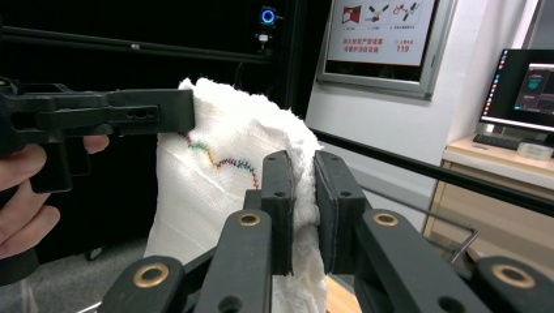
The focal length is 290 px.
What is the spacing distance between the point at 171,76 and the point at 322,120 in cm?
83.8

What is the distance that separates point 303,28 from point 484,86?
0.899 metres

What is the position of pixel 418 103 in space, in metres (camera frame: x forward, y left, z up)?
(1.247, -0.628, 0.233)

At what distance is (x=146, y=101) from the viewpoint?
0.152 meters

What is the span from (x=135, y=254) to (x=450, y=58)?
1.745 metres

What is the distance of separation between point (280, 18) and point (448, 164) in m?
1.010

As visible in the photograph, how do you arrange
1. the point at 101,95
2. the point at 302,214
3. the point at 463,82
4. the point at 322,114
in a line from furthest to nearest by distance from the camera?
the point at 322,114
the point at 463,82
the point at 101,95
the point at 302,214

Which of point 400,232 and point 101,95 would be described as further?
point 101,95

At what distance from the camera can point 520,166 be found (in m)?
1.028

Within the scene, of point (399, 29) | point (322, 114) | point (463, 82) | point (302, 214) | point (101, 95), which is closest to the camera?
point (302, 214)

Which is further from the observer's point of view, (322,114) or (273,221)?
(322,114)

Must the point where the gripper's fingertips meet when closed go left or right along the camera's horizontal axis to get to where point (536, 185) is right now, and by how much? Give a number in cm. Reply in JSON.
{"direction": "right", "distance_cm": 90.9}

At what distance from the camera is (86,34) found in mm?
948

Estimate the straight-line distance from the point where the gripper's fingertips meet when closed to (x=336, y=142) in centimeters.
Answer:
117.7

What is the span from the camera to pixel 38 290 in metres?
1.216

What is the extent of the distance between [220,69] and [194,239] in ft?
4.236

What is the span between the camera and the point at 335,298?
1.710 feet

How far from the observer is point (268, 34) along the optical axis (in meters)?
1.376

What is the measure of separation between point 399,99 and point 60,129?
137.5 cm

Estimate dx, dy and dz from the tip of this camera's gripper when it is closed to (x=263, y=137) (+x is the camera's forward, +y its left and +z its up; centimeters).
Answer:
(2.5, 1.5, 1.6)

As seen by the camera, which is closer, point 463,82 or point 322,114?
point 463,82

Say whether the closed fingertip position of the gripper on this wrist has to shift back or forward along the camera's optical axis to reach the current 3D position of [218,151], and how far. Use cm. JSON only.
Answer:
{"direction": "forward", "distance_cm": 4.5}

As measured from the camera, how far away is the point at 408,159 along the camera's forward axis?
3.379ft

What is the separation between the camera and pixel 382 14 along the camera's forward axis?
1.285 metres

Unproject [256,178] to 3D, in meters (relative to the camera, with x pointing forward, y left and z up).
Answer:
(0.149, 0.010, -0.011)

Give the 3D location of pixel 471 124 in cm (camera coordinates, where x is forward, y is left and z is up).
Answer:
(137.0, -94.6, 15.5)

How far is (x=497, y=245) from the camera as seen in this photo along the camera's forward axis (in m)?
1.148
